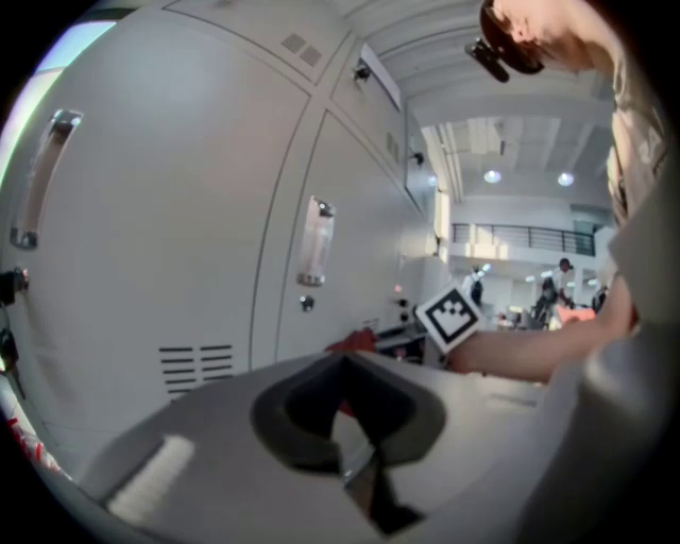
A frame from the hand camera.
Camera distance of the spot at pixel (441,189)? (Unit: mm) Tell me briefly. From the lens, the spot at pixel (441,189) is about 5068 millimeters away.
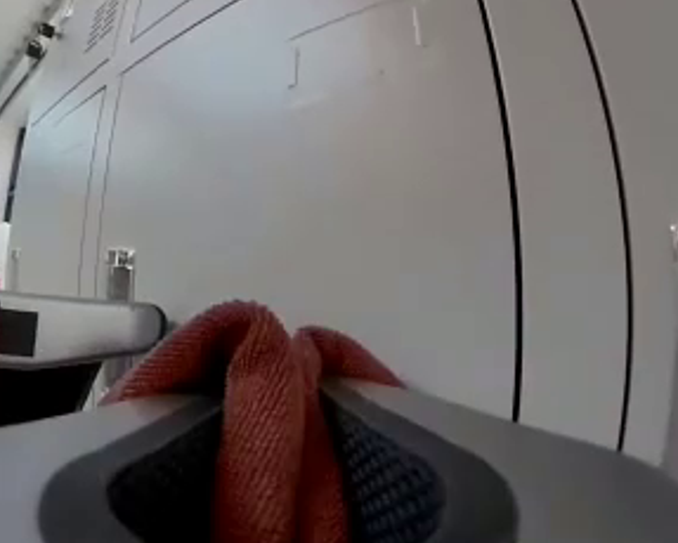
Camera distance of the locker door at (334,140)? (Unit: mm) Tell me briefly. From the lens, the locker door at (334,140) is about 135 millimeters away.
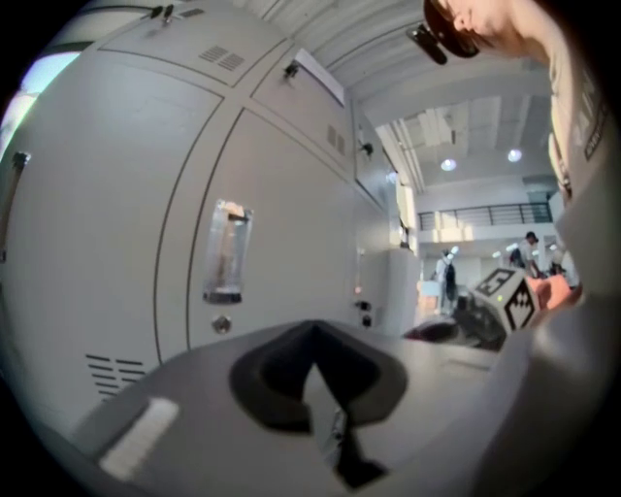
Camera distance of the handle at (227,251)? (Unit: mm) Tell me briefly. From the lens, the handle at (227,251) is about 144 millimeters away.
